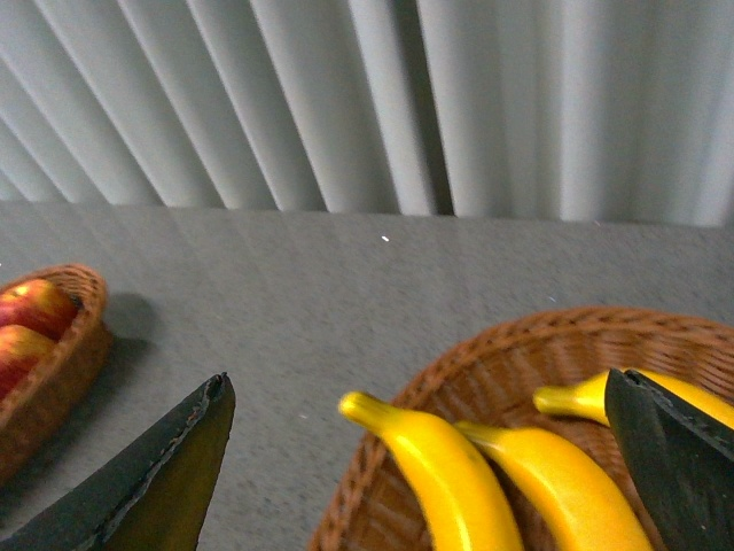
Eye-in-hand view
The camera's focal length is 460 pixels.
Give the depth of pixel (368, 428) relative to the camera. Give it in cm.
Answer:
I'd estimate 24.8 centimeters.
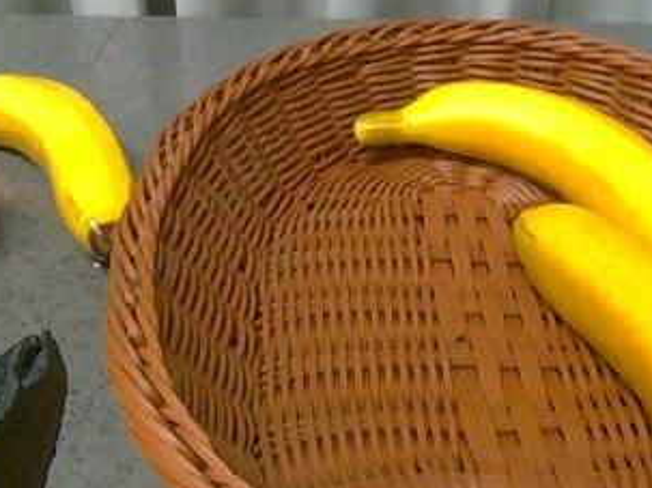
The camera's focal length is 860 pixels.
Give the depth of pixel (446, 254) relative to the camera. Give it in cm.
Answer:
I'd estimate 36.5 centimeters.
